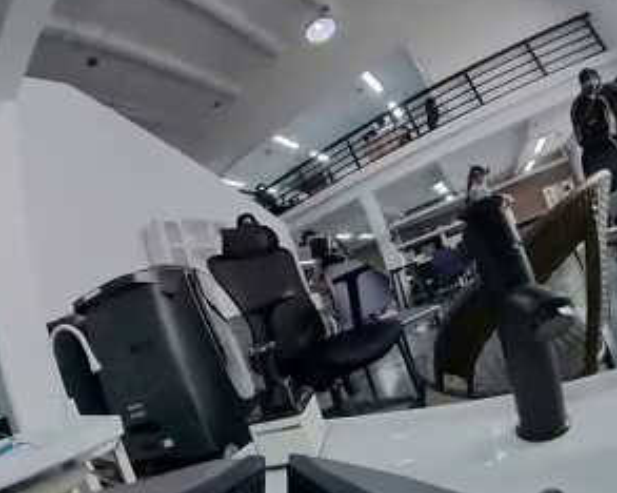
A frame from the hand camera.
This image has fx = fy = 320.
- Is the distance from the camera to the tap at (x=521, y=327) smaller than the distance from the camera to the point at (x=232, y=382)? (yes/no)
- Yes.
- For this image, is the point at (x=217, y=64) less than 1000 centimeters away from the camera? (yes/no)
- Yes.
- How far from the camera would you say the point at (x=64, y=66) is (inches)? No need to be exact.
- 170 inches.
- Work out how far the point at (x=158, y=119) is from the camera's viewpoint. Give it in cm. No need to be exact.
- 668 centimeters.
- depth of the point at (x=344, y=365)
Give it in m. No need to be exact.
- 1.01 meters.
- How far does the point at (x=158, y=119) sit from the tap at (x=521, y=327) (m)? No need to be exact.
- 7.93 meters.
